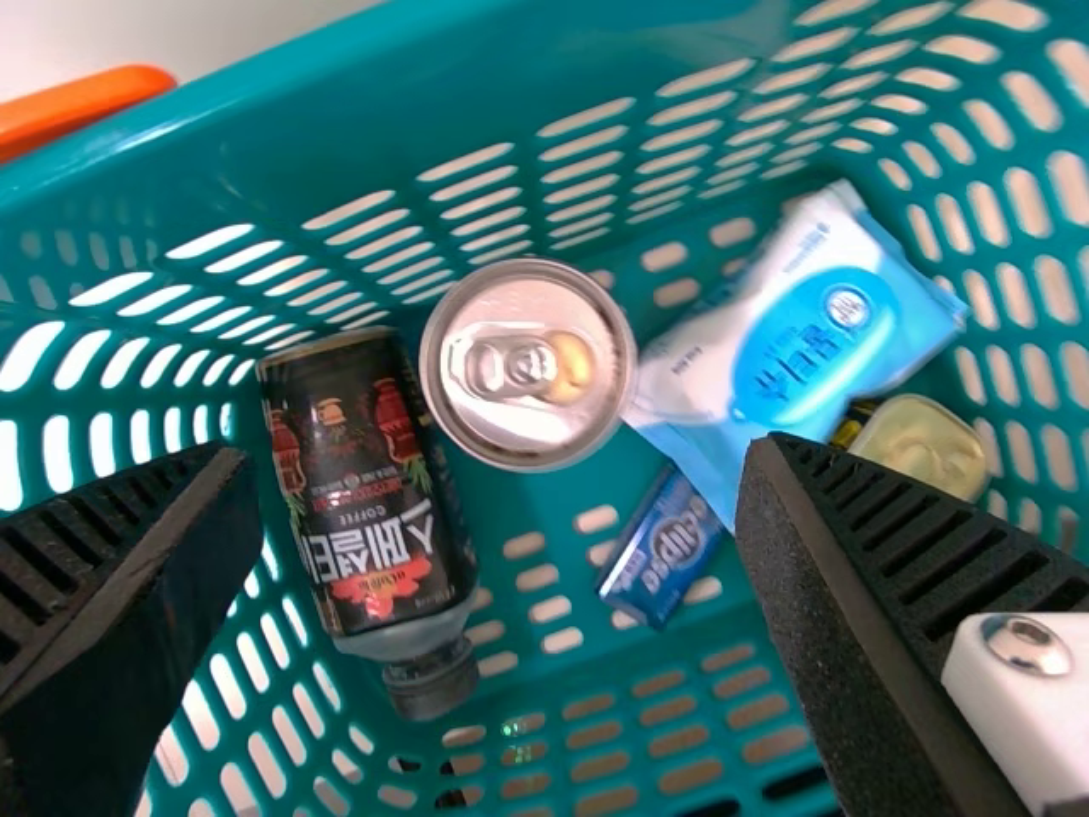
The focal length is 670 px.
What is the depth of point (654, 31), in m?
0.141
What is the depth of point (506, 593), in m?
0.334
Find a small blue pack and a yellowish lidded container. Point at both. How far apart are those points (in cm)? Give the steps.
Small blue pack: pixel (662, 548), depth ≈ 30.9 cm
Yellowish lidded container: pixel (919, 446), depth ≈ 28.1 cm
Gap in the image plane ≈ 11.6 cm
Depth gap = 30.9 − 28.1 = 2.8 cm
Total distance = √(gap in the image plane² + depth gap²) = √(11.6² + 2.8²) = 11.9 cm
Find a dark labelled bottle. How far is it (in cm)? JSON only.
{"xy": [378, 494], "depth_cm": 25.8}
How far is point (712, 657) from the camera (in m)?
0.306
